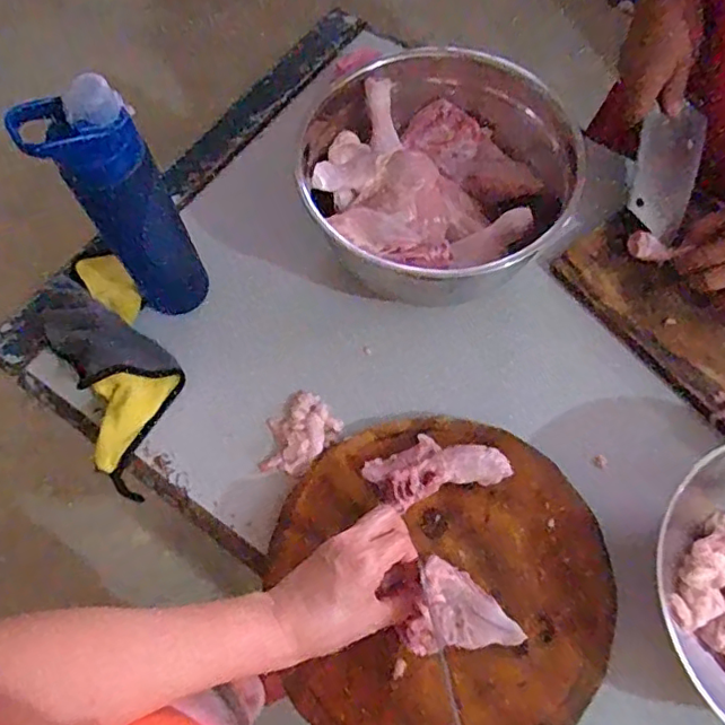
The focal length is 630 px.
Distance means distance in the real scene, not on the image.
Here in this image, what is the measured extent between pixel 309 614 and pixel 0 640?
0.619 feet

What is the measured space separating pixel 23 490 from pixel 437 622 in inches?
43.96

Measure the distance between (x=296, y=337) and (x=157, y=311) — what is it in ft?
0.466

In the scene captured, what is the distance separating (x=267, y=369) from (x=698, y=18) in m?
0.537

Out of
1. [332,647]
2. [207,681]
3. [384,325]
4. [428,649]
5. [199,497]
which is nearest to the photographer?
[207,681]

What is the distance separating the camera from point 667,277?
61.2 centimetres

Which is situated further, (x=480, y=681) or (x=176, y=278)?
(x=176, y=278)

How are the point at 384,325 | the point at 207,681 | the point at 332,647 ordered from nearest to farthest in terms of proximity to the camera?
1. the point at 207,681
2. the point at 332,647
3. the point at 384,325

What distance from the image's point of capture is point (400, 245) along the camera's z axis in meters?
0.573

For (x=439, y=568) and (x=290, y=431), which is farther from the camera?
(x=290, y=431)

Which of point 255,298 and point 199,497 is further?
point 255,298

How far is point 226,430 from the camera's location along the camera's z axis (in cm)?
61.2

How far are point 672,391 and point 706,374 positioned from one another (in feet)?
0.118

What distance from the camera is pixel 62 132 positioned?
0.439m

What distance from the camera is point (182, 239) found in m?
0.577

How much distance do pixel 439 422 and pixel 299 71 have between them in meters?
0.469

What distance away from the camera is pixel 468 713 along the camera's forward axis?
0.484m

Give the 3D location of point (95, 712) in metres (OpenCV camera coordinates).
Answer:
(-0.150, 0.196, 0.354)

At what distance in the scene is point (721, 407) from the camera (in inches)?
22.54

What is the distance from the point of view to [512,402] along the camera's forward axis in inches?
24.25

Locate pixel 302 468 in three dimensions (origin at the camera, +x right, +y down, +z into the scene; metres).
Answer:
(-0.056, 0.097, 0.580)

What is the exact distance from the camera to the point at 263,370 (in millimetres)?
641

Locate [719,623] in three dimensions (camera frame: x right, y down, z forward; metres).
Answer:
(0.285, 0.209, 0.504)
